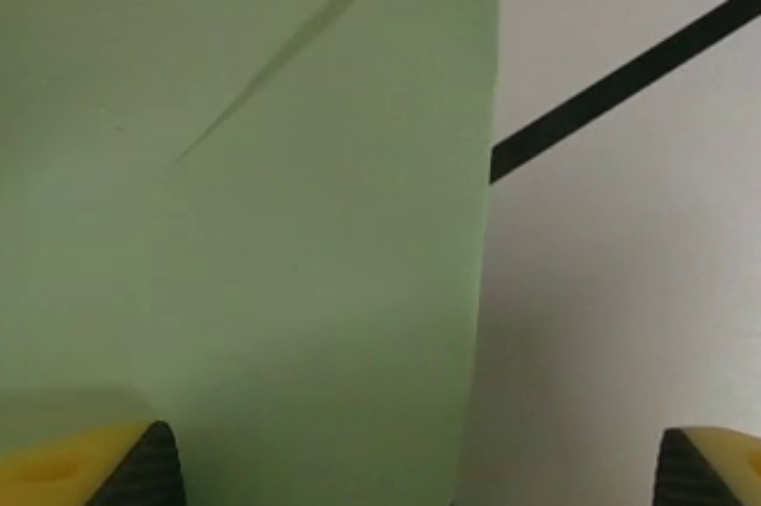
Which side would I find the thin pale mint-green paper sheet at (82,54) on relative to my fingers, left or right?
left
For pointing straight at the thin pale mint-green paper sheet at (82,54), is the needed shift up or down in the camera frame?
up
